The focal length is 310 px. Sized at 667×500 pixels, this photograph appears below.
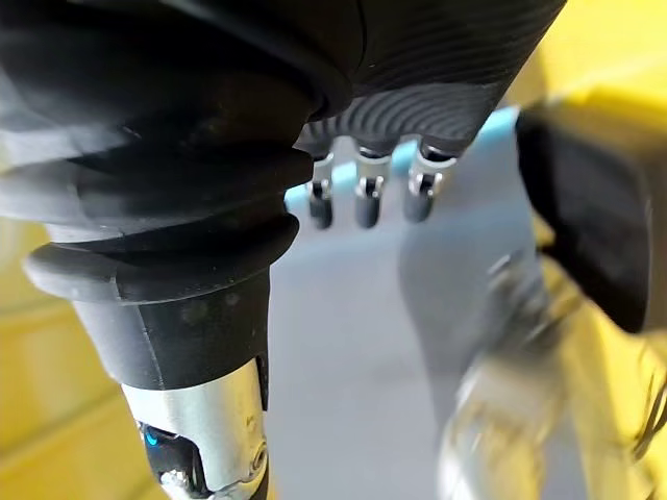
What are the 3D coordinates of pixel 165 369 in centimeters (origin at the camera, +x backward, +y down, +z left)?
(-6.2, 2.1, 3.1)

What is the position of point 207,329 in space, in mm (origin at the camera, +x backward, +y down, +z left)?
(-61, 13, 22)

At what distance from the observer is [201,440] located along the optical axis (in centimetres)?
6.9

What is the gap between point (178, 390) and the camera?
6.4cm

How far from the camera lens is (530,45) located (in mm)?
70

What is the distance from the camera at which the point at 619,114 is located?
22.5cm

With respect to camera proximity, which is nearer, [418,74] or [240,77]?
[240,77]

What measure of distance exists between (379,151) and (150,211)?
0.358ft

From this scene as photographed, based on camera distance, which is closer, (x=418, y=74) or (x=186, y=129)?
(x=186, y=129)

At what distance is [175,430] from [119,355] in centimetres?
2.0

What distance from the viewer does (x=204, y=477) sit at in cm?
7.1

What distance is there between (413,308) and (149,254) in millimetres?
473

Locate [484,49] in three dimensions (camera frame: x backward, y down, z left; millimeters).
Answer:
(-68, -46, -35)

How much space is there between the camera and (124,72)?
40 mm

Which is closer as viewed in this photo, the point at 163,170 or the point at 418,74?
the point at 163,170

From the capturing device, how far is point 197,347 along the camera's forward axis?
0.203 ft

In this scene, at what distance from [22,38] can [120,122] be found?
14 mm

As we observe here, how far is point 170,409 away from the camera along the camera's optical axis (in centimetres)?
6.5

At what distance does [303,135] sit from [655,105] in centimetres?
27.7

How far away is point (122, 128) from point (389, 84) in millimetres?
62

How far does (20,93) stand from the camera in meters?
0.041
